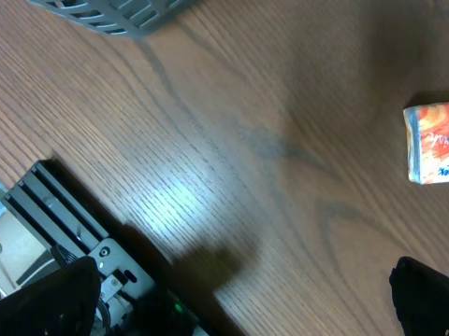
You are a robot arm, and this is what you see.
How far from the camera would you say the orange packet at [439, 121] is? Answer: 0.269 m
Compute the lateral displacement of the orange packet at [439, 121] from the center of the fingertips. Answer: 0.176 m to the right
